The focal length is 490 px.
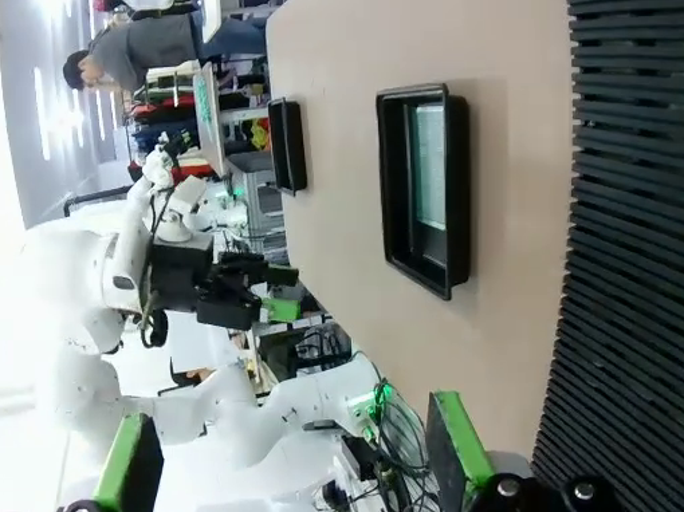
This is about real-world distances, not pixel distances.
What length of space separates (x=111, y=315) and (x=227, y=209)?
2.283 meters

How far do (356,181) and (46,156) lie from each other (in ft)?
15.915

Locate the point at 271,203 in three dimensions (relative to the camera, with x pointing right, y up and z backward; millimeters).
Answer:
(-396, 302, -2719)

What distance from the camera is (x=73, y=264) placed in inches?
18.83

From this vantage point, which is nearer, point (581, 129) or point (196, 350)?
point (581, 129)

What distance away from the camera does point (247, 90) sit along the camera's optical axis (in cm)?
321.6

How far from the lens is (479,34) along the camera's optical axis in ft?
1.172

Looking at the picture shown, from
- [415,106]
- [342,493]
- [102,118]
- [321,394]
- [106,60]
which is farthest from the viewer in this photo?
[102,118]

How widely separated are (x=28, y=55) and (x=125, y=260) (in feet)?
15.953

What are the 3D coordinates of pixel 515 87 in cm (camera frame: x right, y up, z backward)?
(13.0, 12.6, -33.4)

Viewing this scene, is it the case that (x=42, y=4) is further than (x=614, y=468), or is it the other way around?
(x=42, y=4)

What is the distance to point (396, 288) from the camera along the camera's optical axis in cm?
60.8

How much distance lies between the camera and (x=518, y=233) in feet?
1.199

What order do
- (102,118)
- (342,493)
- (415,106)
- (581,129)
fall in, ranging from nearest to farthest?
(581,129)
(415,106)
(342,493)
(102,118)

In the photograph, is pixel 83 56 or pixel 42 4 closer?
pixel 83 56

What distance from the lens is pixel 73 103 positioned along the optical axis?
5491 millimetres

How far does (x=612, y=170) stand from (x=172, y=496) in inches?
126.89

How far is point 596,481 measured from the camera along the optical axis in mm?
91

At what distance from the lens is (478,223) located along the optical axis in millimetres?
415

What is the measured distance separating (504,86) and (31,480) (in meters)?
4.057

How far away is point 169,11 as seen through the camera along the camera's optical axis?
365.3 cm

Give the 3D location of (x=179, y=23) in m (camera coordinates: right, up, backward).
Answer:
(-0.852, 1.260, -2.299)

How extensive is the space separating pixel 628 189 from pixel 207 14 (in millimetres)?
2083
